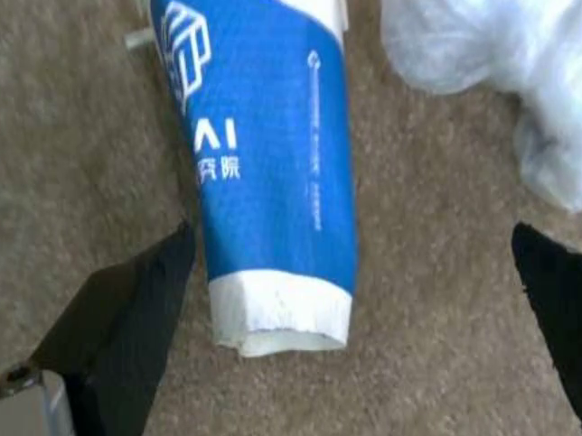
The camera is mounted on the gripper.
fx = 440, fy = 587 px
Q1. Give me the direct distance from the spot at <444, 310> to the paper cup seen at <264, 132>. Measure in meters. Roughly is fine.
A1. Approximately 0.11 m.

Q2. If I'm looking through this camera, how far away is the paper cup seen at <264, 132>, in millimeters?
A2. Approximately 151 mm.

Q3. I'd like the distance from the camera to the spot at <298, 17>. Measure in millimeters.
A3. Approximately 165 mm.

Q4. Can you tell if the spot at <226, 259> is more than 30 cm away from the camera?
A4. No.

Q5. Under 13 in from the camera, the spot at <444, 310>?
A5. Yes.

